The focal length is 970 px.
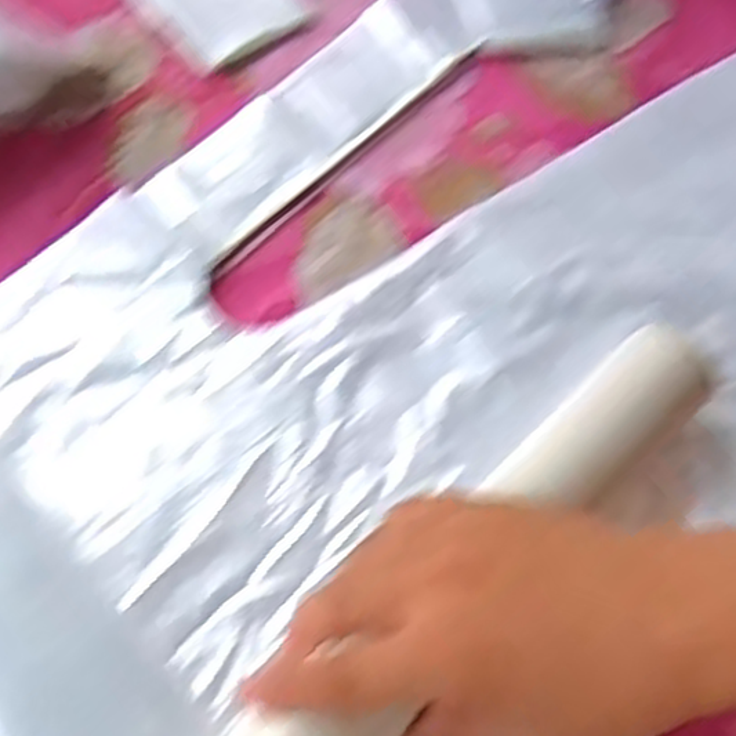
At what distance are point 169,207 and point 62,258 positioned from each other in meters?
0.05

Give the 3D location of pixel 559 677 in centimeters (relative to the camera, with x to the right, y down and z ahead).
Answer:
(5.4, 8.7, 27.6)

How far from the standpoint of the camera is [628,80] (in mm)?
475

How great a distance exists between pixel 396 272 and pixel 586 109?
0.14 meters

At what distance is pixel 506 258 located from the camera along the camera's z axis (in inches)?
16.29

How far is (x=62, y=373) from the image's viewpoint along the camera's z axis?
0.40m

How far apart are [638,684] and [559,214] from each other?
21.8 centimetres

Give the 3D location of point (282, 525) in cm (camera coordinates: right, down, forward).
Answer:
(-3.2, 6.0, 37.4)

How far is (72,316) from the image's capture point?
41.0 cm

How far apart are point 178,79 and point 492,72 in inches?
6.00

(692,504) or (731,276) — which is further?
(731,276)

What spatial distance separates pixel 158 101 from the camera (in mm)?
465

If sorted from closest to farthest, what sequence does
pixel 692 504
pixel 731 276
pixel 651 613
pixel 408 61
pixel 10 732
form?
pixel 651 613 < pixel 10 732 < pixel 692 504 < pixel 731 276 < pixel 408 61

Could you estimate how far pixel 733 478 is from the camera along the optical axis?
377 millimetres

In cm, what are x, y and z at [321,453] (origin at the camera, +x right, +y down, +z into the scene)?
(-1.8, 3.4, 38.7)

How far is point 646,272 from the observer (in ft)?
1.36

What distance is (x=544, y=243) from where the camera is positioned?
41.6 centimetres

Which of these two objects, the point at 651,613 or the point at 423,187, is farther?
the point at 423,187

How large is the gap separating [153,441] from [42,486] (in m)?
0.04

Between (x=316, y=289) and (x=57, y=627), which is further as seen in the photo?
(x=316, y=289)

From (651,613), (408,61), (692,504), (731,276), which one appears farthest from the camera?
(408,61)

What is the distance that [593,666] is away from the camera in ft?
0.89

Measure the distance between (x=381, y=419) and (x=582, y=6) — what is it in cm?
24.6
